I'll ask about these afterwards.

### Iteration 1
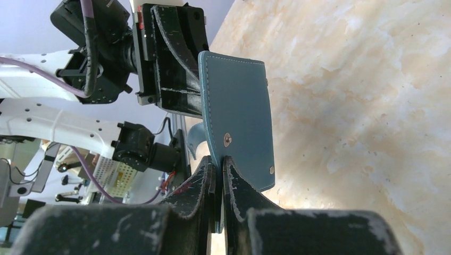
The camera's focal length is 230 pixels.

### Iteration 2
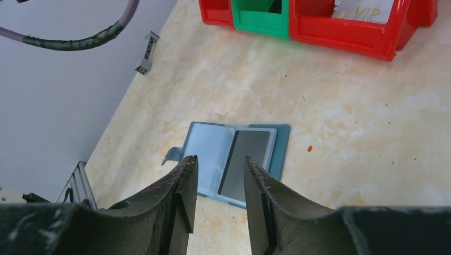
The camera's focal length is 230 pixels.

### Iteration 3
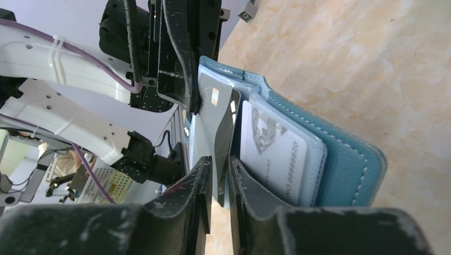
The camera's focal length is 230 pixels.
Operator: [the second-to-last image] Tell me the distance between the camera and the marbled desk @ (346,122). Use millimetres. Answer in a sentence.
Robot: It's 226 millimeters away.
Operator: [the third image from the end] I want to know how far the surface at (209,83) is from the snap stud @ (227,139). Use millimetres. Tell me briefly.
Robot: 33 millimeters
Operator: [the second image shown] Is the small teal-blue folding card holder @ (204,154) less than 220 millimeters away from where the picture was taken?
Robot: no
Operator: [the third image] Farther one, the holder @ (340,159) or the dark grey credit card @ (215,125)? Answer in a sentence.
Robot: The more distant is the dark grey credit card.
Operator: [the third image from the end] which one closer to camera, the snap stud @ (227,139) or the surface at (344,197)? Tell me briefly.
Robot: Looks like the snap stud @ (227,139).
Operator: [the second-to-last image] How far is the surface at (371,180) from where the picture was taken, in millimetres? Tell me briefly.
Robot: Approximately 193 millimeters.
